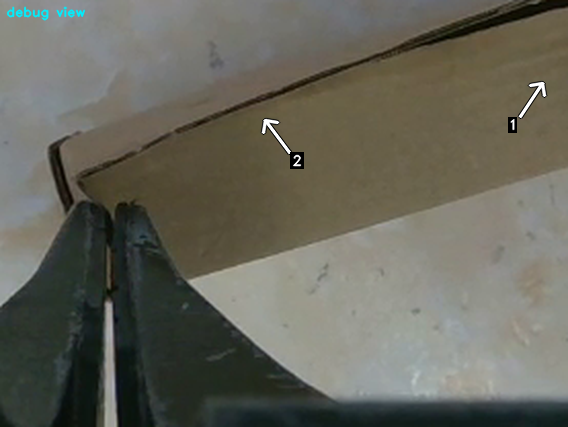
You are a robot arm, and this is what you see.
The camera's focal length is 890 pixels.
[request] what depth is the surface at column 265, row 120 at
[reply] about 15.9 centimetres
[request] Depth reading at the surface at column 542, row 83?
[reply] about 17.0 centimetres
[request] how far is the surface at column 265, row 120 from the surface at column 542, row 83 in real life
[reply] about 5.1 centimetres
